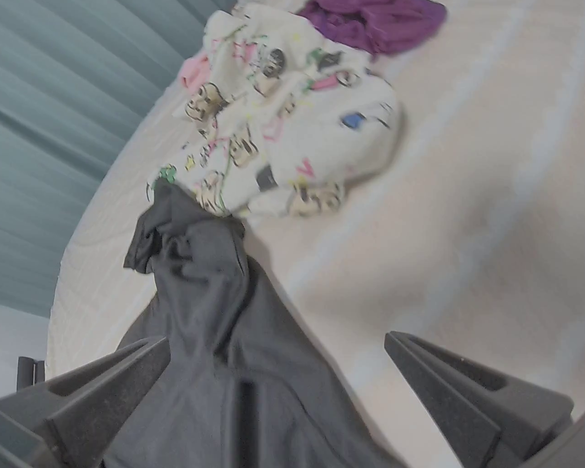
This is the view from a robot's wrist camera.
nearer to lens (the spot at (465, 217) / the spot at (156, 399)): The spot at (465, 217).
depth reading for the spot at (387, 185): 0.160 meters.
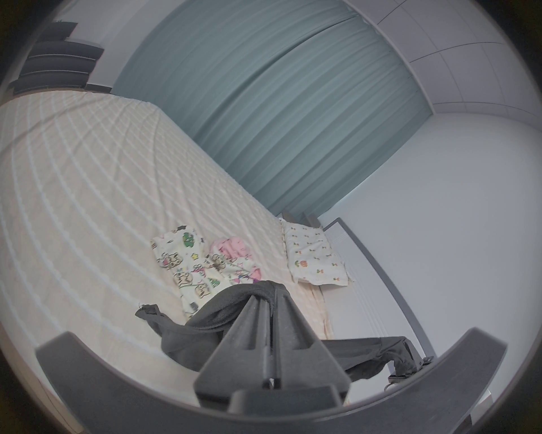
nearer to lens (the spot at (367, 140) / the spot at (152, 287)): The spot at (152, 287).
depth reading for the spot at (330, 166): 1.465 meters.
